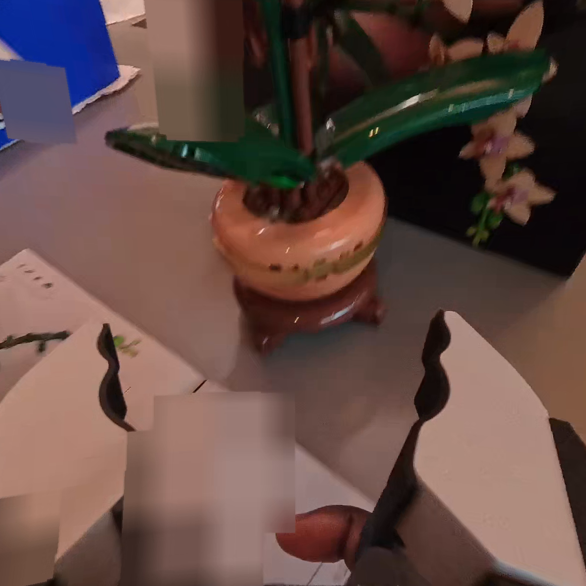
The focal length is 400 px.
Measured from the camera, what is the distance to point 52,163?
388mm

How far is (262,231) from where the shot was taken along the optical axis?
172 mm

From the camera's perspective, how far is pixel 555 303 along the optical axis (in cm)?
22.0

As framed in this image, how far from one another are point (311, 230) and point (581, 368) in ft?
0.48

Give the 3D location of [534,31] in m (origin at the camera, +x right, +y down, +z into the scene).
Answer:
(0.093, -0.099, 0.175)

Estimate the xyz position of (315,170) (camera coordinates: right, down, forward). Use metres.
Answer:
(0.008, -0.043, 0.156)

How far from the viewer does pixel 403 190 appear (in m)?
0.26

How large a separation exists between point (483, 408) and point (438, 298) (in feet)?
0.50

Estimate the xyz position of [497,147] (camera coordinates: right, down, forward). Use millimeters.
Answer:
(98, -67, 209)

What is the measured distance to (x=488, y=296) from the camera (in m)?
0.23

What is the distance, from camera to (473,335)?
111 mm

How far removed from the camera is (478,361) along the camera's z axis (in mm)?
101

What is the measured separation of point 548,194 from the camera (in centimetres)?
20.7

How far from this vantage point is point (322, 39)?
0.763 ft
